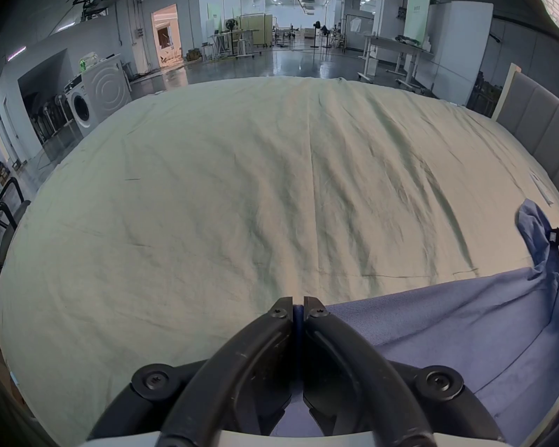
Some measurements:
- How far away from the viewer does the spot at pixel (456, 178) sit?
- approximately 263 mm
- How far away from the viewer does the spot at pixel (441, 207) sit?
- approximately 227 mm
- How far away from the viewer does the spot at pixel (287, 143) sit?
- approximately 323 mm
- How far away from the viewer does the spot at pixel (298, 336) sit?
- approximately 91 mm
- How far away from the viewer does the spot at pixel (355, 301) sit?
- approximately 165 mm
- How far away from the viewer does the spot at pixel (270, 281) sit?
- approximately 186 mm
